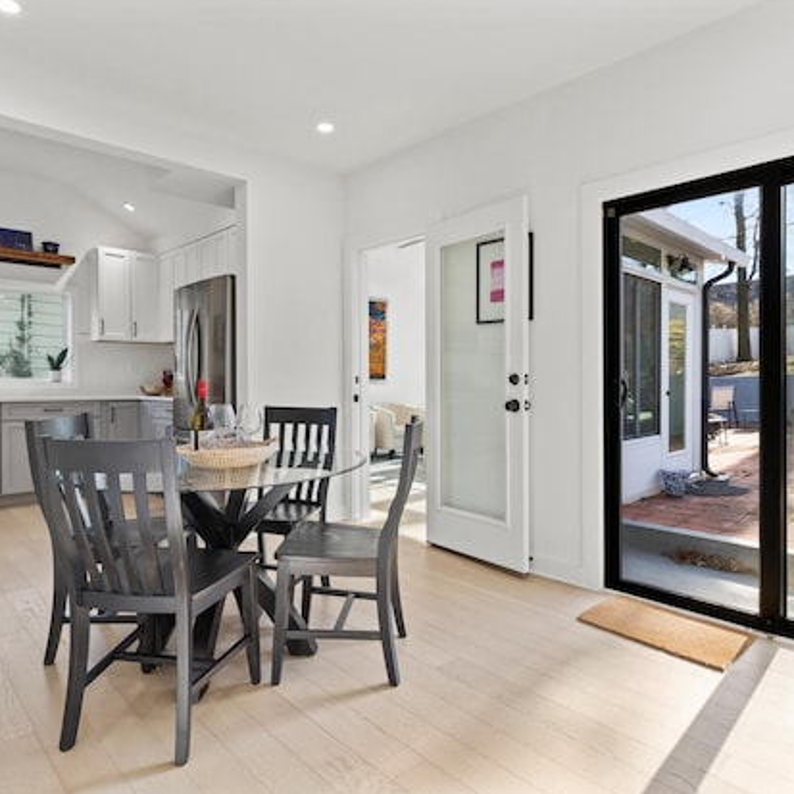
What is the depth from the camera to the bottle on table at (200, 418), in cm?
257.4
